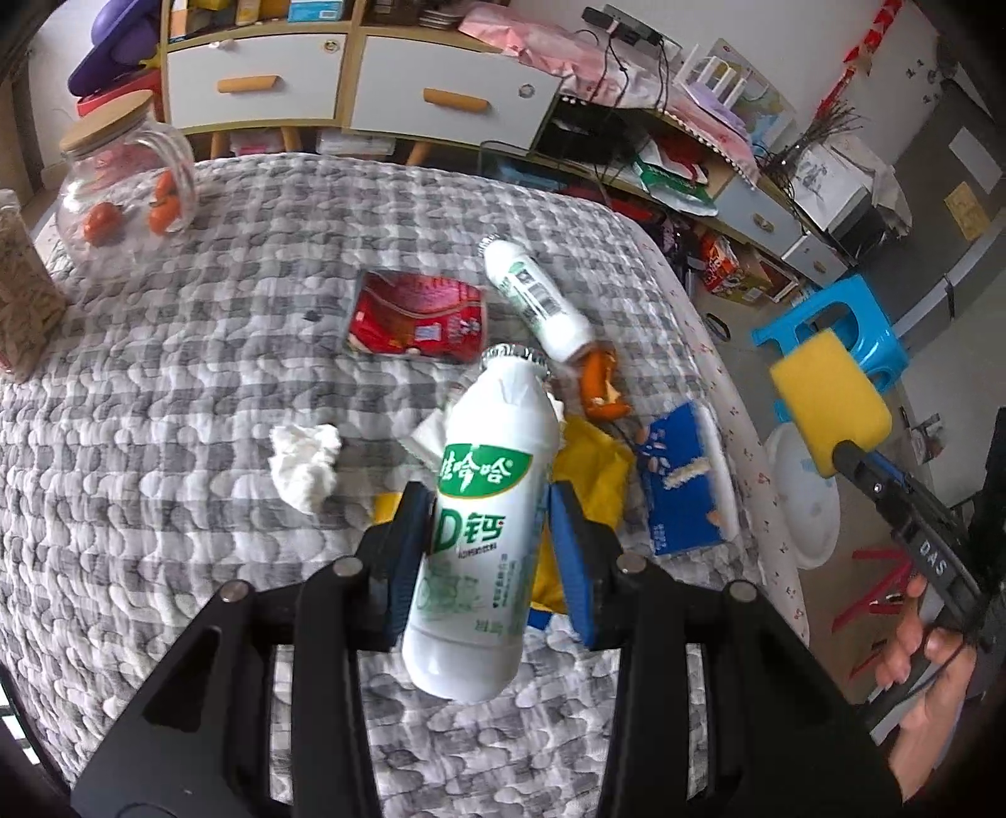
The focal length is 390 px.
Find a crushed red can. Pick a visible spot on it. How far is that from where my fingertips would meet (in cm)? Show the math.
Where the fingertips would meet: at (486, 497), depth ≈ 13.1 cm
Crushed red can: at (415, 312), depth ≈ 22.7 cm
Forward = object depth − fingertip depth = 22.7 − 13.1 = 9.6 cm
Right of the fingertips ≈ -4.3 cm
Down from the fingertips ≈ -8.5 cm
Total distance = √(forward² + right² + down²) = √(9.6² + (-4.3)² + (-8.5)²) = 13.5 cm
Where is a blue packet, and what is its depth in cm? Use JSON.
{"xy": [683, 485], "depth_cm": 22.3}
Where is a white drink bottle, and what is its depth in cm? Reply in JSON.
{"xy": [485, 504], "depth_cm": 10.3}
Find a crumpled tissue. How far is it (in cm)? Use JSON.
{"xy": [305, 463], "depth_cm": 17.1}
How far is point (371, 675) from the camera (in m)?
0.148
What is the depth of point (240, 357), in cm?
20.1
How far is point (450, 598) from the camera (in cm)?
9.4
